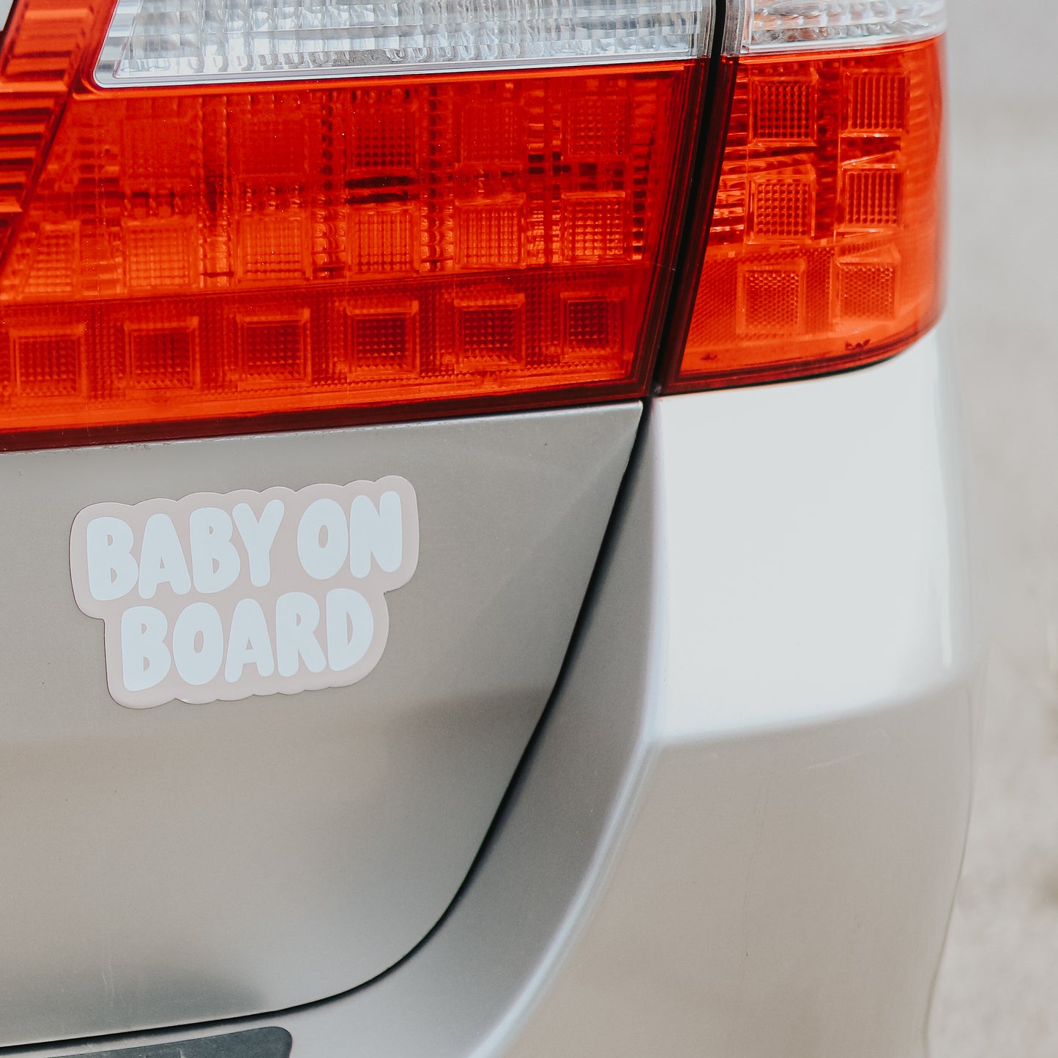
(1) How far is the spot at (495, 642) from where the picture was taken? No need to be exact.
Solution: About 88 cm
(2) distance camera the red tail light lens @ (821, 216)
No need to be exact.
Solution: About 86 cm
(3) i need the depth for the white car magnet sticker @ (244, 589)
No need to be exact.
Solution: About 83 cm
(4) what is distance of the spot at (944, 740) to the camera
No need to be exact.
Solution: About 89 cm
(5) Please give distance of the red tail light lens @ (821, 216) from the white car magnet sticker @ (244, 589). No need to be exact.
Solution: About 29 cm
